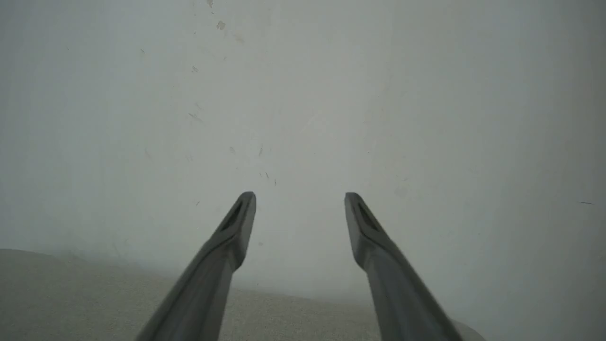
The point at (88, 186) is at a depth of twenty-one inches.
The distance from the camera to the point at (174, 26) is eighteen inches.
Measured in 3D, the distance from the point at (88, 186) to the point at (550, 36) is forty inches.
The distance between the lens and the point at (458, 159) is seventeen inches.
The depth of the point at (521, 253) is eighteen inches.
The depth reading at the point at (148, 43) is eighteen inches.
